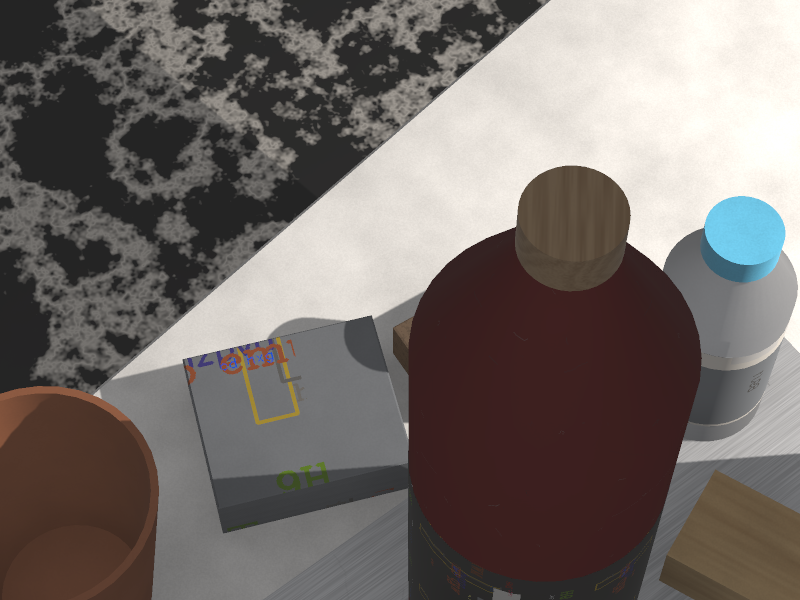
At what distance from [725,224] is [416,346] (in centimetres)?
19.2

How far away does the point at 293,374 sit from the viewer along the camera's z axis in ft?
2.686

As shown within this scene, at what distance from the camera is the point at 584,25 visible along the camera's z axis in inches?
36.99

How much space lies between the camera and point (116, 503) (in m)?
0.785

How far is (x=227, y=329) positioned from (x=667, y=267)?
20.4 centimetres

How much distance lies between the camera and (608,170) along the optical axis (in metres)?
0.899

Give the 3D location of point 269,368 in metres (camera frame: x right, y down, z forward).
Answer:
(-0.054, 0.029, 0.820)

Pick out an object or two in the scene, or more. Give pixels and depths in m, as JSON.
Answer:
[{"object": "box", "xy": [298, 423], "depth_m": 0.808}]

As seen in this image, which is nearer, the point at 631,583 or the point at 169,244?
the point at 631,583

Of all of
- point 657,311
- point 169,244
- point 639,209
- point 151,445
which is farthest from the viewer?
point 169,244

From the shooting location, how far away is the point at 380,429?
80.6cm

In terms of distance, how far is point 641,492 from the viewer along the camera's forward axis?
0.597 metres

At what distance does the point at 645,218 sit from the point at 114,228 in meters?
0.907

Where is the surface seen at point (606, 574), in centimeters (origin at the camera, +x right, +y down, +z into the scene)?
(6.8, 9.0, 64.6)

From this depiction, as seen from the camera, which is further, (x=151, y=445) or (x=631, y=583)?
(x=151, y=445)

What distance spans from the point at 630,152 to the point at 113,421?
29.5cm

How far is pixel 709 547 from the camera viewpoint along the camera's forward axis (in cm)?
77.9

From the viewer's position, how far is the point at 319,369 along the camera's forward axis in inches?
32.27
